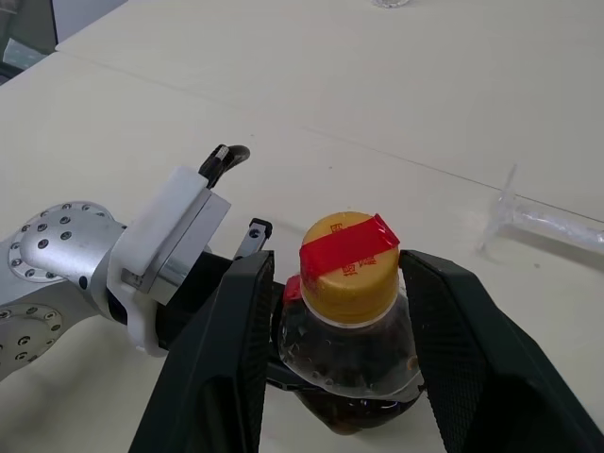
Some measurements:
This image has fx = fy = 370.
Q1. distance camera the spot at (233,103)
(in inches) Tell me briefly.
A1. The distance from the camera to the spot at (233,103) is 17.6in.

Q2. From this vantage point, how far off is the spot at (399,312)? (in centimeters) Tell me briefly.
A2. The z-distance from the camera to the spot at (399,312) is 11.5cm.

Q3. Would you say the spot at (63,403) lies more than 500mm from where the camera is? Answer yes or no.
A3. no

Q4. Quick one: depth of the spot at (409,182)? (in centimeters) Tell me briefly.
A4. The z-distance from the camera to the spot at (409,182) is 35.1cm.

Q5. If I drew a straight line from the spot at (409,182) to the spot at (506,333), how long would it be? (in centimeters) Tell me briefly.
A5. The actual distance between the spot at (409,182) and the spot at (506,333) is close to 30.1cm.

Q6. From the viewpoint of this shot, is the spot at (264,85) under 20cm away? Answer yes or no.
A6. no

